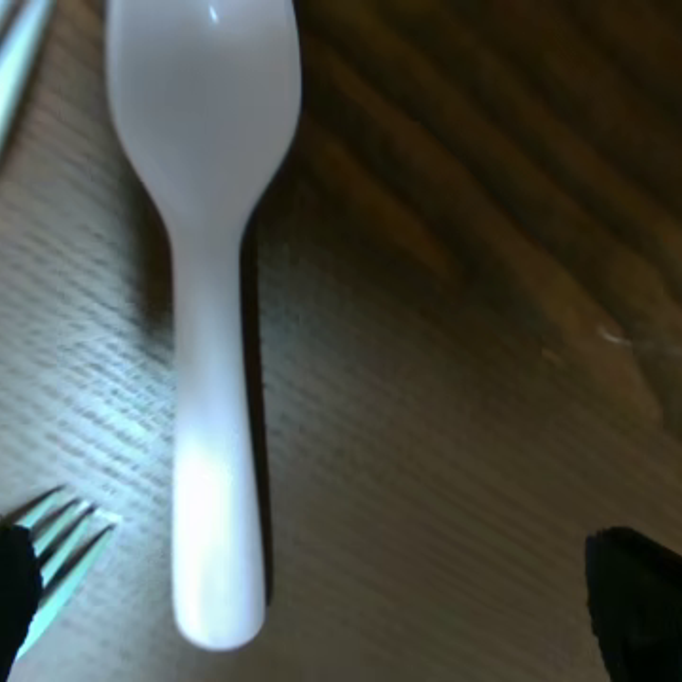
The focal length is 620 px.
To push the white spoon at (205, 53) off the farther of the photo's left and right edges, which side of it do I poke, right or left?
left
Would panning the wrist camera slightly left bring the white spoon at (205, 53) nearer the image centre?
yes
